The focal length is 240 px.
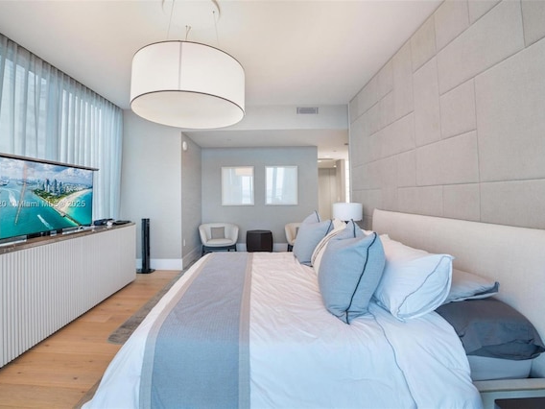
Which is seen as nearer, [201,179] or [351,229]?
[351,229]

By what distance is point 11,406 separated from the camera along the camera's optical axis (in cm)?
144

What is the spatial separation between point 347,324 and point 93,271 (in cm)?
284

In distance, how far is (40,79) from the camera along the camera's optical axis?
259 centimetres

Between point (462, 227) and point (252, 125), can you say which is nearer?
point (462, 227)

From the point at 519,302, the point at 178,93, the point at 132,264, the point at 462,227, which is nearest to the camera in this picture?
the point at 519,302

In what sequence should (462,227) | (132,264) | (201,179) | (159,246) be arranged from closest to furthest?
(462,227)
(132,264)
(159,246)
(201,179)

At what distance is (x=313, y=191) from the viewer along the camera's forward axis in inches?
221

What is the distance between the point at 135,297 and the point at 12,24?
2934mm

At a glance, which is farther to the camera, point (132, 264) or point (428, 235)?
point (132, 264)

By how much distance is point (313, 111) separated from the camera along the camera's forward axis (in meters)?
4.11

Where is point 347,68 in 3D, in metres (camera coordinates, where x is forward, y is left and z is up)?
(2.90, -0.89, 1.61)

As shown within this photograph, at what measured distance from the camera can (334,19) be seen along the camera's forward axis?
2.08 meters

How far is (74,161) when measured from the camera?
3041 mm

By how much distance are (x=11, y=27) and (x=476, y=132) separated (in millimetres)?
3803

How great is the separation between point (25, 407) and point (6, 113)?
7.94ft

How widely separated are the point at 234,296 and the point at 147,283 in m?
2.60

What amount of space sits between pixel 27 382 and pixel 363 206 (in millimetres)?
3600

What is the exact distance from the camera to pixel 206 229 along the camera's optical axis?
203 inches

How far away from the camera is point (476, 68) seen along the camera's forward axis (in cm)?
159

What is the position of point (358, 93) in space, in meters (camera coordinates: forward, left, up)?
(3.53, -1.23, 1.59)

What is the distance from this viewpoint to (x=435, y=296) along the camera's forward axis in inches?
46.9

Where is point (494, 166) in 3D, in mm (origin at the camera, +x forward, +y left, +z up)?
(1499, -1345, 230)
